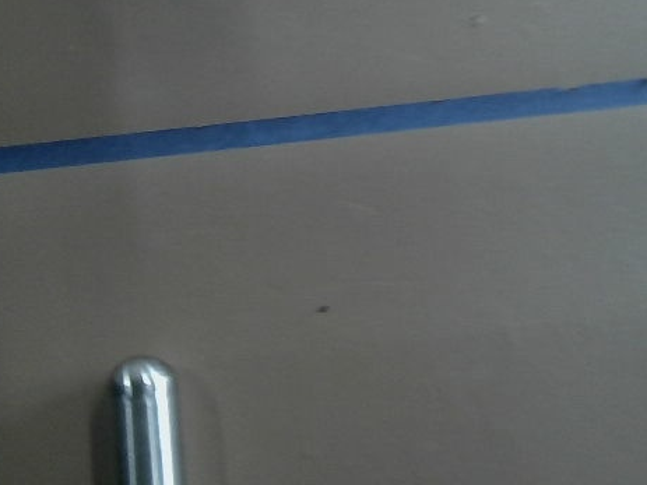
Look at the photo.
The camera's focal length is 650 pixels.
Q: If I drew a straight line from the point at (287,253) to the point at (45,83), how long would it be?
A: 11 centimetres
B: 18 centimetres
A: A
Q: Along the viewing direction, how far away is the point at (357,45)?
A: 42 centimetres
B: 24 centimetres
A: B
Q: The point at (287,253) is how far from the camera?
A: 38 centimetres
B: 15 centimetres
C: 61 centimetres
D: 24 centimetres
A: D
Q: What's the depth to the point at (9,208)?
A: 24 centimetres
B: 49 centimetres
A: A
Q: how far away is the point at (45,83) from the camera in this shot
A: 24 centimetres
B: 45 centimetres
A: A
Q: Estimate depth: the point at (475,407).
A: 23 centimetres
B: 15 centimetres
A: A
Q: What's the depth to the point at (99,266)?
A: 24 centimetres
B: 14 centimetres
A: A
